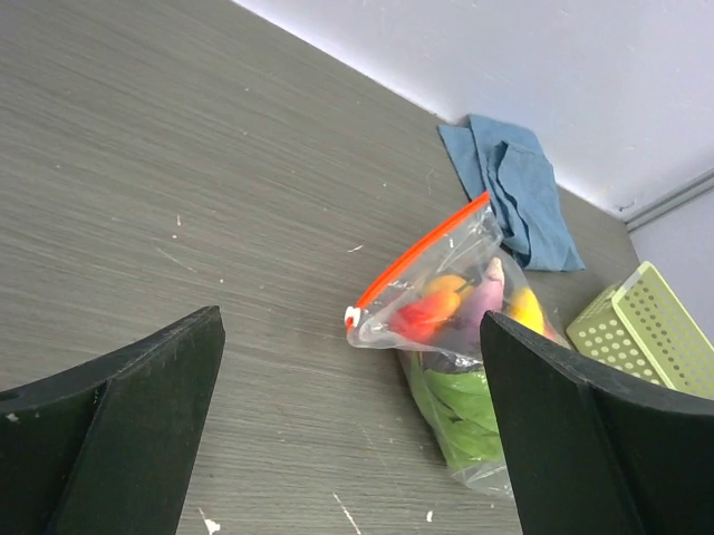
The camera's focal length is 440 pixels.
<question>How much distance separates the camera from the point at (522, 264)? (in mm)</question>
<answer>630 mm</answer>
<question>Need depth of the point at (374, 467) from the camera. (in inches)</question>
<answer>14.9 in</answer>
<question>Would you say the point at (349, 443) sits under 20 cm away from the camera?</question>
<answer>no</answer>
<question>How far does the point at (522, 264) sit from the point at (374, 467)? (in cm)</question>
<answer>38.2 cm</answer>
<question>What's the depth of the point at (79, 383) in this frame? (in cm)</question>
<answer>8.6 cm</answer>
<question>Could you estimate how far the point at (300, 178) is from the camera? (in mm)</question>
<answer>491 mm</answer>
